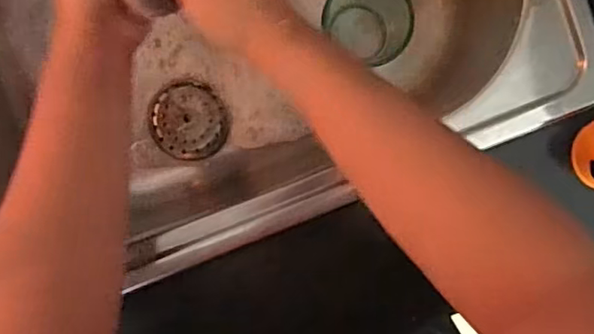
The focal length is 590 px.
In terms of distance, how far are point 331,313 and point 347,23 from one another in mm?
293

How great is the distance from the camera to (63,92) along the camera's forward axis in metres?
0.380

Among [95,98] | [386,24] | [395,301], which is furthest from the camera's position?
[395,301]

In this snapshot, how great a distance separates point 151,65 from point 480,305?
36.3 cm

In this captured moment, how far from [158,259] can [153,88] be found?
19.6cm

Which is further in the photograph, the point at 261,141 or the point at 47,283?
the point at 261,141

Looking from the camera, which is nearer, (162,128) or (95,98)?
(95,98)

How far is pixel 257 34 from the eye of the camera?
0.349 meters

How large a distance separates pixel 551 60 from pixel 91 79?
0.318 metres

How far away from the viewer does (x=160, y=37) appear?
55.1 cm

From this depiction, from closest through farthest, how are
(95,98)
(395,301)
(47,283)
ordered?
(47,283) → (95,98) → (395,301)

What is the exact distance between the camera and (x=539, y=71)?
0.418 meters

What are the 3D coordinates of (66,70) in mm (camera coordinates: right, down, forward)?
(-150, -63, 382)

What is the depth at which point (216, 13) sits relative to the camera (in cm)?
34.0

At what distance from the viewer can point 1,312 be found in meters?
0.329

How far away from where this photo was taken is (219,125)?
55.7 centimetres

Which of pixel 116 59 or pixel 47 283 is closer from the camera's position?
pixel 47 283

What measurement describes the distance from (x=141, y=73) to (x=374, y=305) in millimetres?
328

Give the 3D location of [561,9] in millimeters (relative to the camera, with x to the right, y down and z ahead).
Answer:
(186, -111, 413)

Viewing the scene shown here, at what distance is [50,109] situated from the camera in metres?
0.378

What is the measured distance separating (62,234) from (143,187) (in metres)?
0.199

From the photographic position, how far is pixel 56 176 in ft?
1.205

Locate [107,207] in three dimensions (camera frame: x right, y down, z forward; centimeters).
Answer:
(-12.1, 2.6, 37.4)
